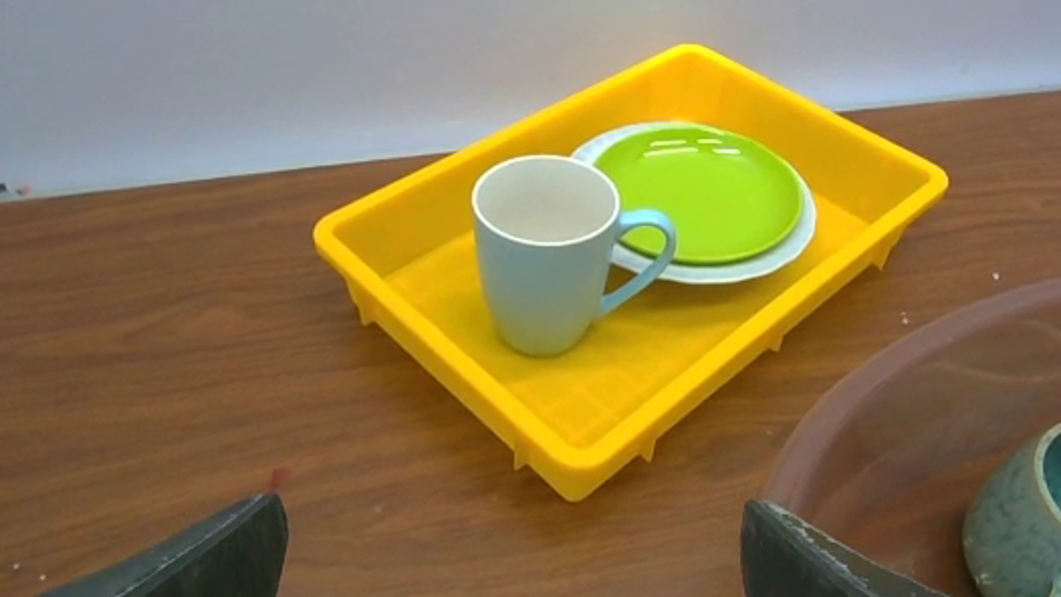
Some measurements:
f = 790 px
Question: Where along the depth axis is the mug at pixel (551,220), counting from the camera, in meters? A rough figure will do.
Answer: Looks like 0.47 m.

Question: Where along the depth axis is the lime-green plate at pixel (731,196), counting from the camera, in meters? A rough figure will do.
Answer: Looks like 0.56 m.

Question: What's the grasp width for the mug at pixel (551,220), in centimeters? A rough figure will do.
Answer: About 10 cm.

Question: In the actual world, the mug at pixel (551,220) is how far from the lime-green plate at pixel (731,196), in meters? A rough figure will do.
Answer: Approximately 0.16 m.

